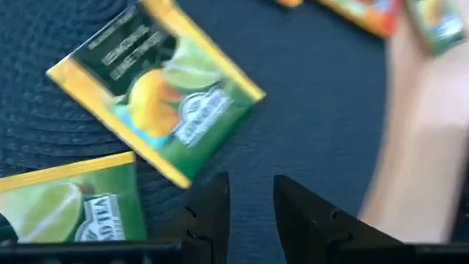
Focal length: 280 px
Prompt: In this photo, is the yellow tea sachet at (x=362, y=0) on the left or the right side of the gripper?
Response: right

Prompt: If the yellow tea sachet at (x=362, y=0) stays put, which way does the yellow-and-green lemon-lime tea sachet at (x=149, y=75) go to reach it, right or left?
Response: right

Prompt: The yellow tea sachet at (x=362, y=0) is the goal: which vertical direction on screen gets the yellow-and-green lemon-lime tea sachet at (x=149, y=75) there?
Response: up

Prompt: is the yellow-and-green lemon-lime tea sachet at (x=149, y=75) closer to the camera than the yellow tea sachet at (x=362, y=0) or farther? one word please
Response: closer

